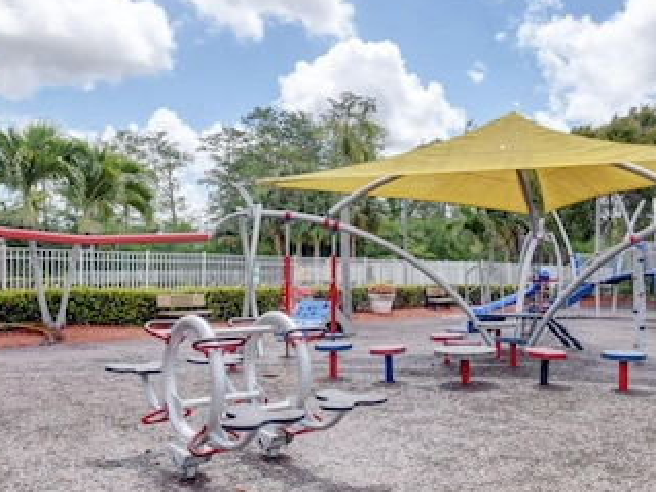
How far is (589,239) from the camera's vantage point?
3392 centimetres

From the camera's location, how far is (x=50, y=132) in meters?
19.9

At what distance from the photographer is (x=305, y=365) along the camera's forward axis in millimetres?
4254

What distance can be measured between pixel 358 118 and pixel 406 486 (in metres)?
29.3

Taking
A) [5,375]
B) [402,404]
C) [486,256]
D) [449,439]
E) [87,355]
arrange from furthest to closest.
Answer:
[486,256] → [87,355] → [5,375] → [402,404] → [449,439]

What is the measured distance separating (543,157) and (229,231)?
2804 cm

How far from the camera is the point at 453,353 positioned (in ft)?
23.8

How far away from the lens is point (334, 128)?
31.9 m

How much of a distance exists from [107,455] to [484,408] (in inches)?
128

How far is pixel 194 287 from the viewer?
688 inches

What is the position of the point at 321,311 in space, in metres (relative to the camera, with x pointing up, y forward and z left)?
(-1.09, 10.96, 0.05)

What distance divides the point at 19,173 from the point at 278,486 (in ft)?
58.6

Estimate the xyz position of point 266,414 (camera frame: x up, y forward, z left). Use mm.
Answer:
(-1023, 4062, 354)

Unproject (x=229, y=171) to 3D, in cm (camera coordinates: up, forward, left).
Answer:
(473, 4480, 610)

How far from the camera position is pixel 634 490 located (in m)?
3.54

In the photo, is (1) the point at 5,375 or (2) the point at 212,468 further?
(1) the point at 5,375

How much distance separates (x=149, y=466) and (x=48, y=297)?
1076cm

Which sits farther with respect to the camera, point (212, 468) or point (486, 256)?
point (486, 256)

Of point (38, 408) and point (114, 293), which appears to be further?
point (114, 293)

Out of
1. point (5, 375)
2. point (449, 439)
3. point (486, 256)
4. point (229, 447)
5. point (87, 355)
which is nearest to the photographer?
point (229, 447)

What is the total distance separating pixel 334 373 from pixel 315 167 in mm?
35413

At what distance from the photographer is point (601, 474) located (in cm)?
388

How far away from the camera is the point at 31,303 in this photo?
14002 millimetres
